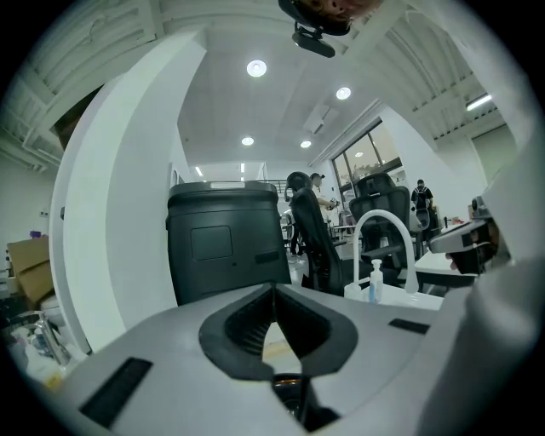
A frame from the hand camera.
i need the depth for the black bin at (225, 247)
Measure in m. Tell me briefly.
I'd say 0.49 m.
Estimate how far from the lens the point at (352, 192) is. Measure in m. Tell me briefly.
The point at (352, 192) sits about 5.60 m away.
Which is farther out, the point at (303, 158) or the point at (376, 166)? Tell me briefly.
The point at (303, 158) is the more distant one.
